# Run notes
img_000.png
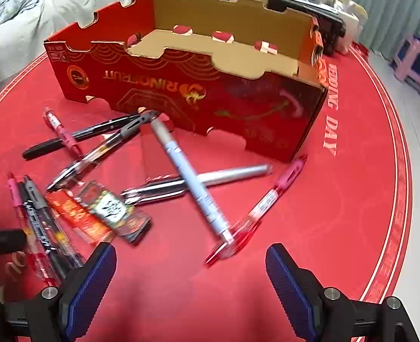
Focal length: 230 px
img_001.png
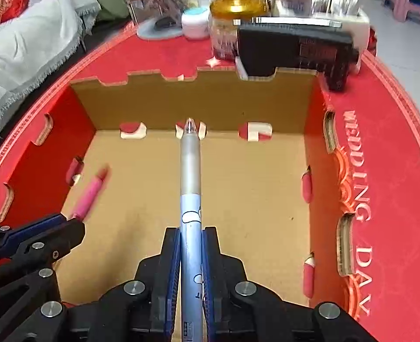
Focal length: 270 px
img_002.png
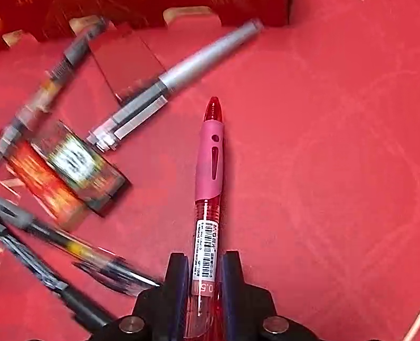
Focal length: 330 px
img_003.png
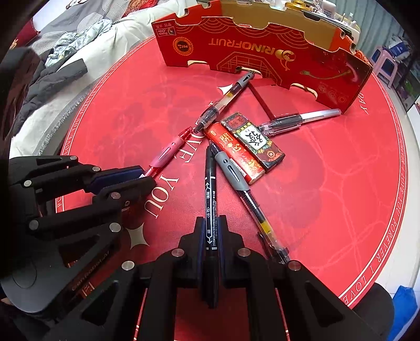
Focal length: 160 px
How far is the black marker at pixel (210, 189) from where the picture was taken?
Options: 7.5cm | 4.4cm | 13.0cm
13.0cm
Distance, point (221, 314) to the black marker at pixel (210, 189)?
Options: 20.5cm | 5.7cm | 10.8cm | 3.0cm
10.8cm
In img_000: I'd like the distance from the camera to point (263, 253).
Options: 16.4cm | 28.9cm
16.4cm
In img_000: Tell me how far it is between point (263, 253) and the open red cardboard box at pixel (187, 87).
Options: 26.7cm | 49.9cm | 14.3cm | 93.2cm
14.3cm
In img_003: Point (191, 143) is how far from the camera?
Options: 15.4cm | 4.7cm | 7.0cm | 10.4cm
15.4cm
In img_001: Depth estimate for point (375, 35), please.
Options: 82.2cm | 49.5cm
49.5cm
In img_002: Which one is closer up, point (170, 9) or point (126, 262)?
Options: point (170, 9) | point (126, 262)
point (126, 262)
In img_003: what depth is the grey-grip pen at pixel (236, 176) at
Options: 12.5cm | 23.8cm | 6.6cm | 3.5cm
12.5cm
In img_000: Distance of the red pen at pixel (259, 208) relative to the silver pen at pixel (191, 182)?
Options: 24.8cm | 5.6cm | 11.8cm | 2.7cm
5.6cm
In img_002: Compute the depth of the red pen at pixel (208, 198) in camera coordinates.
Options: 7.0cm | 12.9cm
12.9cm
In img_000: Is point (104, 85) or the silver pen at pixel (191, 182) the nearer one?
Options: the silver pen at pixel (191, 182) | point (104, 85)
the silver pen at pixel (191, 182)
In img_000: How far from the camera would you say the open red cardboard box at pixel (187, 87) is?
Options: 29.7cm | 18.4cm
18.4cm
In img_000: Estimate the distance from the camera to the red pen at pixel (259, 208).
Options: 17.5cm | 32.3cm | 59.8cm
17.5cm
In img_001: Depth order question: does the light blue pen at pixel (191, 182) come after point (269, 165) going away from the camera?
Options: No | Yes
No
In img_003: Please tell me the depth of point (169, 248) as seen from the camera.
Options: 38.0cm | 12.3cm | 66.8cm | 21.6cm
12.3cm
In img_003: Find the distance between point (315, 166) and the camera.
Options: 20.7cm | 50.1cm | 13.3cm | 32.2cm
13.3cm
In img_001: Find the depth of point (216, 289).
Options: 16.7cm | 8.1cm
8.1cm
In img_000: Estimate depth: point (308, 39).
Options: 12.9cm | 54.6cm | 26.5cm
26.5cm
